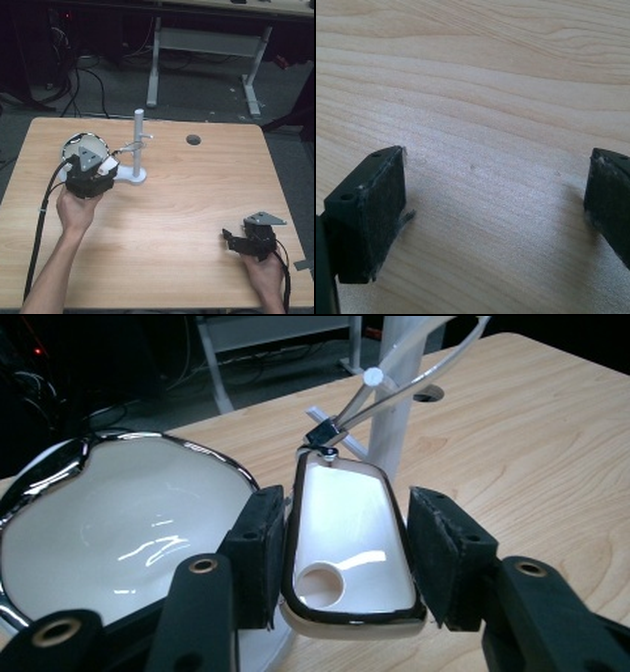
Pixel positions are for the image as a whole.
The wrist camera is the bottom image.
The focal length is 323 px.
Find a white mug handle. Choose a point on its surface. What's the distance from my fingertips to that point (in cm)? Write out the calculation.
Where the fingertips would meet: pixel (344, 512), depth ≈ 11.2 cm
White mug handle: pixel (347, 553), depth ≈ 9.1 cm
Forward = object depth - fingertip depth = 9.1 - 11.2 = -2.1 cm
Right of the fingertips ≈ -0.1 cm
Down from the fingertips ≈ 1.1 cm
Distance = √(forward² + right² + down²) = √((-2.1)² + (-0.1)² + 1.1²) = 2.4 cm
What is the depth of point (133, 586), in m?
0.203
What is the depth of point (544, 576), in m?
0.064
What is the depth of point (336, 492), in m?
0.104
